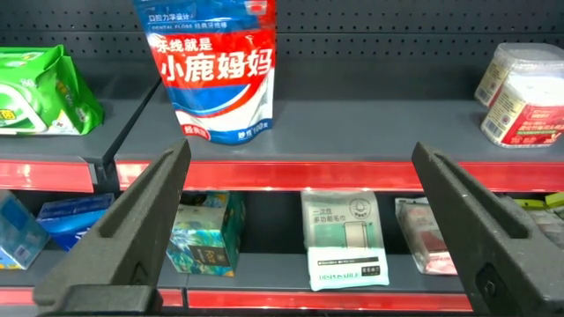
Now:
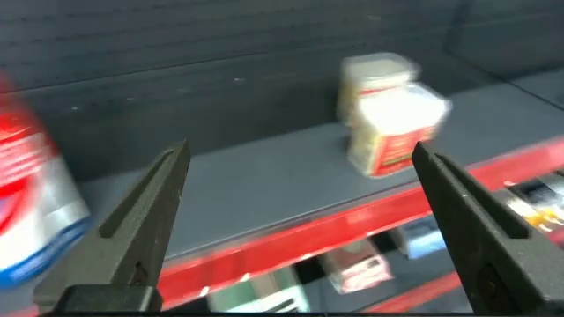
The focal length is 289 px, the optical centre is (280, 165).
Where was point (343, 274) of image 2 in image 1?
[429, 255]
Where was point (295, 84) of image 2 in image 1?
[435, 65]
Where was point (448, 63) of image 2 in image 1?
out of view
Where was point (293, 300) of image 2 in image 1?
[377, 259]
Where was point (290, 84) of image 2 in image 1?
[430, 65]
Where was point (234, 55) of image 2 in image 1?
[388, 31]
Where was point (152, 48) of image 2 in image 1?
[326, 14]
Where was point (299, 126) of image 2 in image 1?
[436, 96]
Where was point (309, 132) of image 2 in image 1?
[445, 103]
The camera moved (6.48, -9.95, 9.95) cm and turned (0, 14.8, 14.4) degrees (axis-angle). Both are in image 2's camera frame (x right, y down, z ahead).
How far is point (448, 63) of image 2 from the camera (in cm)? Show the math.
Same point in image 1: out of view, so can't triangulate
Depth ≈ 58.1 cm
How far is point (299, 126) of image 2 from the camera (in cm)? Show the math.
Same point in image 1: (436, 96)
Lens distortion: small
Corrected for the turn = (436, 96) rotated by (0, -14.8, -14.4) degrees = (331, 77)
Disparity in y = 77 - 126 = -49 px
Pixels from centre = 77 - 165 = -88 px
Depth = (focal length × move down - pixels from centre × move ahead) / disparity = (289 × (-9.95) - (-88) × 9.95) / (-49) = (-2875.55 - (-875.6)) / (-49) = -1999.95 / (-49) = 40.8 cm
